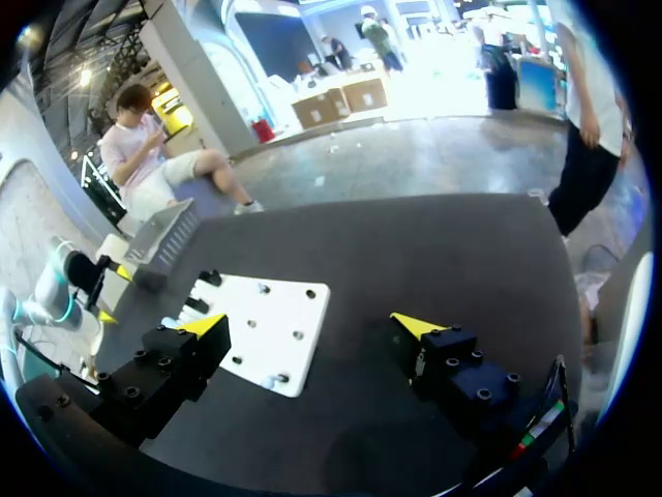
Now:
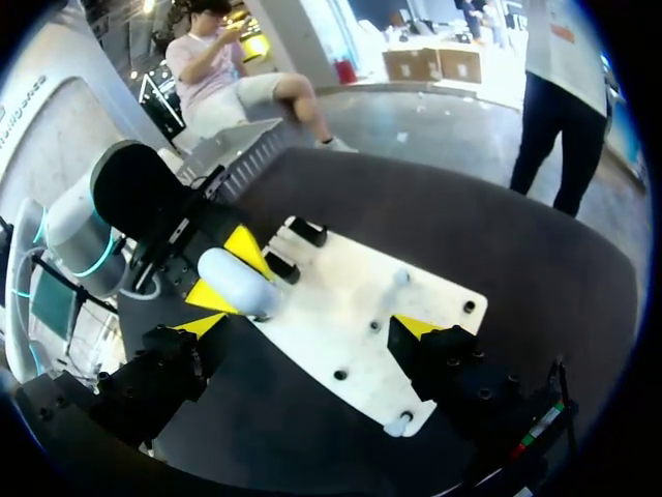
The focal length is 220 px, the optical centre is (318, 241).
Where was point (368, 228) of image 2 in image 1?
[249, 265]
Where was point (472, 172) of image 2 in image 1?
[386, 192]
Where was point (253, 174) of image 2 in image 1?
[180, 246]
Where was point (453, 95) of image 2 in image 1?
[362, 126]
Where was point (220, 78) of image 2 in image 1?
[149, 163]
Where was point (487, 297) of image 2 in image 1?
[331, 286]
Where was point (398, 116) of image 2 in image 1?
[315, 161]
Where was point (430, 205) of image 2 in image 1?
[289, 237]
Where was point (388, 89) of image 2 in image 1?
[303, 138]
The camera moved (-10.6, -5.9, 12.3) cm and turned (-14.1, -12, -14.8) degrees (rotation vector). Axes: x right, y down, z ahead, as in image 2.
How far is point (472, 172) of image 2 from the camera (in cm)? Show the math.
In image 1: (386, 192)
Lens distortion: too large to triangulate
Estimated depth ≈ 111.0 cm
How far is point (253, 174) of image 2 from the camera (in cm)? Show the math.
In image 1: (180, 246)
Lens distortion: too large to triangulate
Estimated depth ≈ 46.0 cm
